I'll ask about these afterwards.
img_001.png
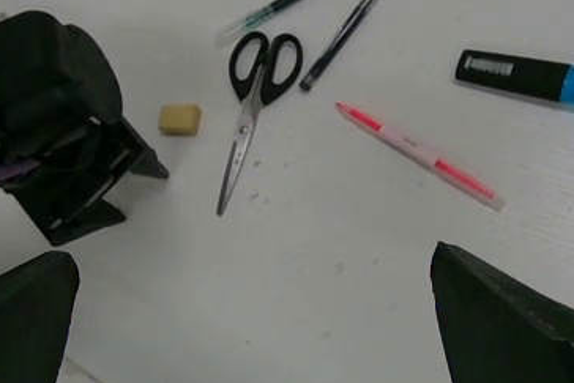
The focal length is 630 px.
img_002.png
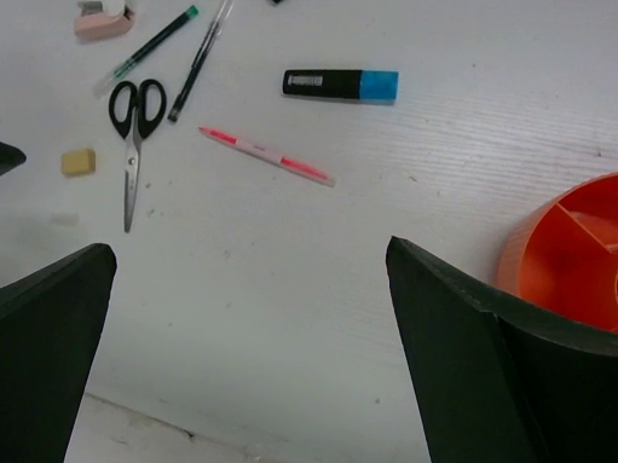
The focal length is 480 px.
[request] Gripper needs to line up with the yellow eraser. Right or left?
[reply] Left
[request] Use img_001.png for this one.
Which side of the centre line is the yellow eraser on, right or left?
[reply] Left
